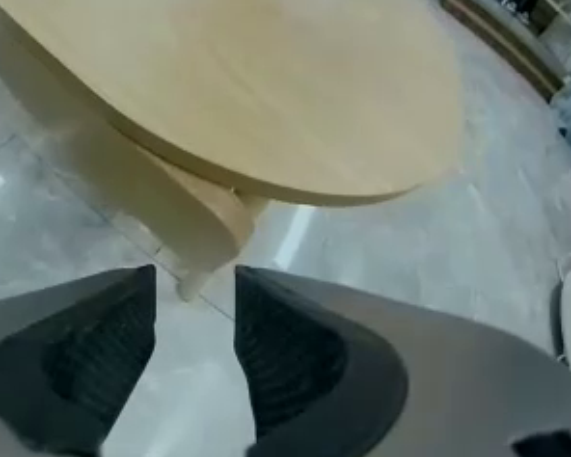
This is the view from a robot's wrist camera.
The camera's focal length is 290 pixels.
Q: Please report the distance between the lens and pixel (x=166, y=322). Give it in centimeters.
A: 49.7 centimeters.
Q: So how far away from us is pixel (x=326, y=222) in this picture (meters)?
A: 0.703 meters.
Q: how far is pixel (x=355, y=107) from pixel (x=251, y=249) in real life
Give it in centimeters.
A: 45.6 centimeters.
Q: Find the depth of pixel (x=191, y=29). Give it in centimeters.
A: 13.8 centimeters.
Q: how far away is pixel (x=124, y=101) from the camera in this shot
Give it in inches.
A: 4.2 inches.
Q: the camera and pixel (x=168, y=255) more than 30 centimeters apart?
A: Yes.
